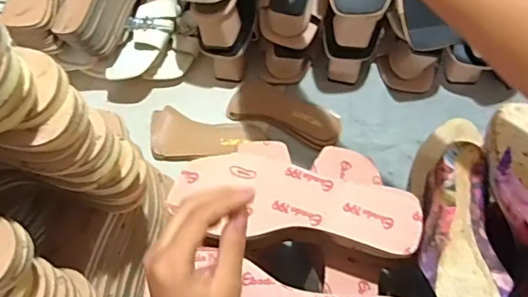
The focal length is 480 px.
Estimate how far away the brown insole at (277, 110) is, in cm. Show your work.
Endpoints: (233, 95), (341, 132)
Physical size ≈ 16.6 cm
Apparent size = √((341 - 233)² + (132 - 95)²) = 114 px
Distance = focal length × physical size / apparent size = 480 × 16.6 / 114 = 69.9 cm
